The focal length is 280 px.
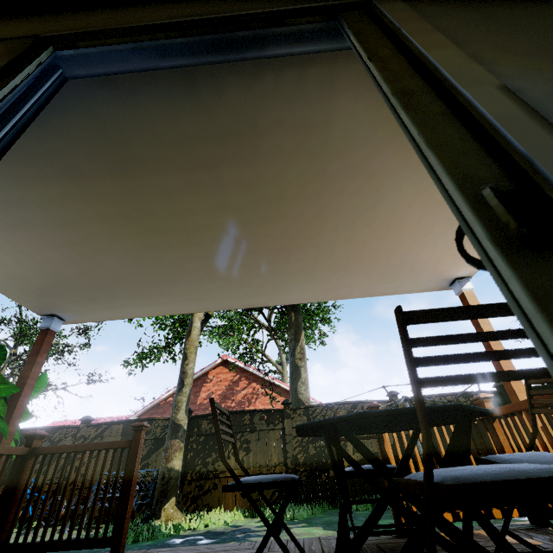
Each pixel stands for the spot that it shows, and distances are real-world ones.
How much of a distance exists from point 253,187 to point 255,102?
65 centimetres

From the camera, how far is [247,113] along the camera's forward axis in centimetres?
183

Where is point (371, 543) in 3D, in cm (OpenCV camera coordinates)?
(76, 213, 220)

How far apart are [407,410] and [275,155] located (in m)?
1.85

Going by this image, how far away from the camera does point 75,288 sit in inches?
132

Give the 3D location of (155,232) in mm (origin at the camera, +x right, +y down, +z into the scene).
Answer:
(-1172, -421, 2670)

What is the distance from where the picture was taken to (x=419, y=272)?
11.7 ft

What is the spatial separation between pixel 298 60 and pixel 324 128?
1.47ft

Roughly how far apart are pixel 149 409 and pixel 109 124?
18.2 m

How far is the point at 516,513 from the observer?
7.79 feet

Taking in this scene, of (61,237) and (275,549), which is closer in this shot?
(275,549)

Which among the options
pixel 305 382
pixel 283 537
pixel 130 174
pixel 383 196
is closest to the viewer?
pixel 130 174

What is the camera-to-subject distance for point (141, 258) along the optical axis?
2.97 meters

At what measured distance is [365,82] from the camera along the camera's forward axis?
67.8 inches

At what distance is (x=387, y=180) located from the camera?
234 cm

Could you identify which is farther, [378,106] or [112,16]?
[378,106]

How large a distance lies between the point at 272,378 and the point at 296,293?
557 inches

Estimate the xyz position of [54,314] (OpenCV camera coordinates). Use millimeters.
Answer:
(-3090, 534, 3840)

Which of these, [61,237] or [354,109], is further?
[61,237]

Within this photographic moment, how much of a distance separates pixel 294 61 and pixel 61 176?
188 cm

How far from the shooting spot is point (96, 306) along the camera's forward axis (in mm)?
3725

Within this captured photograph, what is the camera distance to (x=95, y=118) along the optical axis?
1.79 metres

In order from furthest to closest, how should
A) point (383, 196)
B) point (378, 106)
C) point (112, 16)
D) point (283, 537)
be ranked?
point (283, 537), point (383, 196), point (378, 106), point (112, 16)
